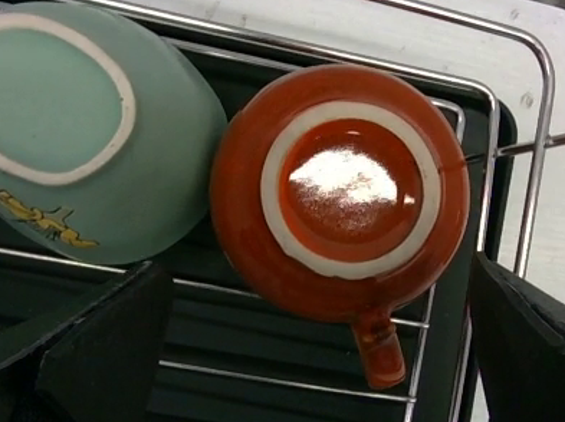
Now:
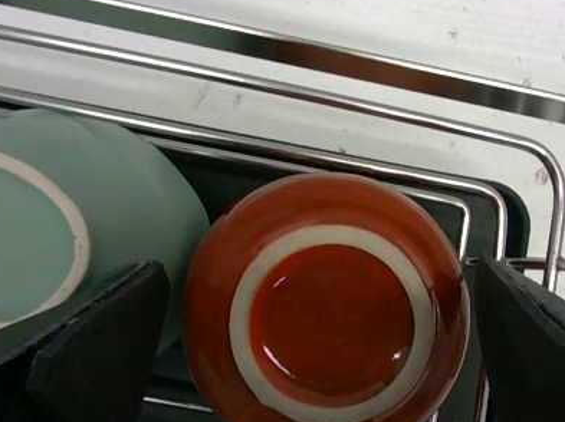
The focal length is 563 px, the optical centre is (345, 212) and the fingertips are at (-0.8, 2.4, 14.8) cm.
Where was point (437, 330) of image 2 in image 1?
[442, 200]
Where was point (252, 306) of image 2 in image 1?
[282, 168]
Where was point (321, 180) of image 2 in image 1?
[342, 64]
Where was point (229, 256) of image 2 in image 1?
[259, 129]
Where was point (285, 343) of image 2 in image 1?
[309, 200]
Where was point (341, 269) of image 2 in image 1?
[362, 140]
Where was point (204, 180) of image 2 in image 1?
[219, 86]
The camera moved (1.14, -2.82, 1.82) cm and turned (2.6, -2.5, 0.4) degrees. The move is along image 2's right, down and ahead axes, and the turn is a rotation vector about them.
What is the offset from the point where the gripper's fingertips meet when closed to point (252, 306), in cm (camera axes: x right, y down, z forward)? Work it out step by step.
Match in image 1: (282, 168)
Lens distortion: small
Corrected for the turn = (282, 168) rotated by (-2.6, 2.5, -0.4) degrees = (307, 194)
Shift in y = 194 - 306 = -112 px
Pixels from centre = 194 - 212 = -18 px
Depth = (focal length × move down - pixels from centre × move ahead) / shift = (563 × (-2.82) - (-18) × 1.82) / (-112) = (-1587.66 - (-32.76)) / (-112) = -1554.9 / (-112) = 13.9 cm
Right of the camera = (x - centre x) × depth / focal length = (252 - 345) × 13.9 / 563 = -2.3 cm
Down from the camera = (y - centre y) × depth / focal length = (306 - 212) × 13.9 / 563 = 2.3 cm
From the fingertips = (right, down, depth) - fingertips = (-2.3, 2.3, 13.9) - (-0.8, 2.4, 14.8) = (-1.5, -0.1, -0.9) cm
Between the fingers? yes
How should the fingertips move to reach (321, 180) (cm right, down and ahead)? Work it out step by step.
Match in image 1: (342, 64)
Lens distortion: small
Corrected for the turn = (342, 64) rotated by (-2.6, 2.5, -0.4) degrees = (366, 91)
Shift in y = 91 - 180 = -89 px
Pixels from centre = 91 - 212 = -121 px
Depth = (focal length × move down - pixels from centre × move ahead) / shift = (563 × (-2.82) - (-121) × 1.82) / (-89) = (-1587.66 - (-220.22)) / (-89) = -1367.44 / (-89) = 15.4 cm
Right of the camera = (x - centre x) × depth / focal length = (321 - 345) × 15.4 / 563 = -0.7 cm
Down from the camera = (y - centre y) × depth / focal length = (180 - 212) × 15.4 / 563 = -0.9 cm
From the fingertips = (right, down, depth) - fingertips = (-0.7, -0.9, 15.4) - (-0.8, 2.4, 14.8) = (0.1, -3.3, 0.6) cm
Between the fingers? no
